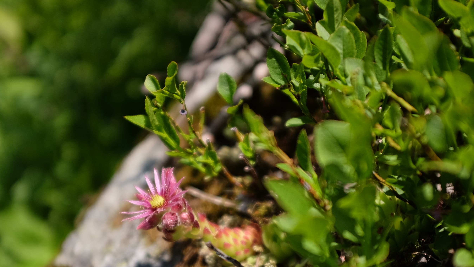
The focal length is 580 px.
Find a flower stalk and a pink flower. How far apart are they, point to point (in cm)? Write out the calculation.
Flower stalk: at (184, 218), depth ~ 25.0 cm
Pink flower: at (158, 200), depth ~ 24.4 cm
Difference across the image ~ 1.3 cm
Depth difference = 25.0 - 24.4 = 0.6 cm
Distance = sqrt(difference across the image**2 + depth difference**2) = sqrt(1.3**2 + 0.6**2) = 1.4 cm
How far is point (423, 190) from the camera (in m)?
0.187
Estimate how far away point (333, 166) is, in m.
0.173
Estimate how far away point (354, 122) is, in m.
0.167
